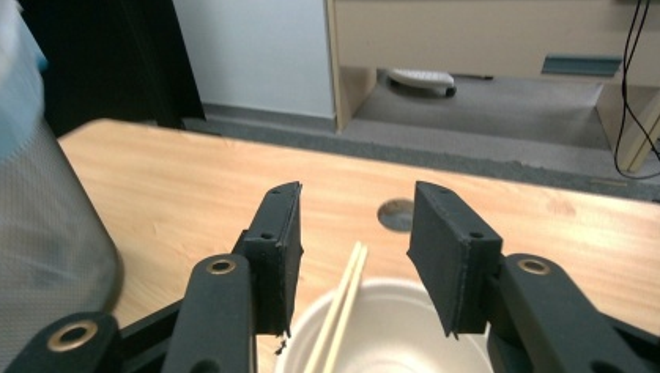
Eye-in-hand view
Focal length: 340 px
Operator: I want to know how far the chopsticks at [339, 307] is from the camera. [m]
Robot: The depth is 0.230 m.
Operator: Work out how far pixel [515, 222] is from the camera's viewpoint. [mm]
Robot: 326 mm, roughly.
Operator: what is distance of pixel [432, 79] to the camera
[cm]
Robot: Close to 178.6 cm.
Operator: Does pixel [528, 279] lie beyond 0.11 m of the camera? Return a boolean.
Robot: False
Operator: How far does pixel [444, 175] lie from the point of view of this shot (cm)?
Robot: I'd say 39.0 cm.
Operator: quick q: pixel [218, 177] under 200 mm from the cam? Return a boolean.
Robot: False
